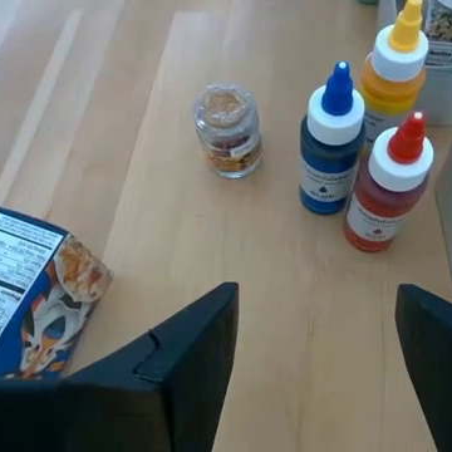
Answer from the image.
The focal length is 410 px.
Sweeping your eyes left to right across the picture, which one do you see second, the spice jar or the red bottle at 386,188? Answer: the red bottle
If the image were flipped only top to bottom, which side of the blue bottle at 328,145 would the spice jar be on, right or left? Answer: left
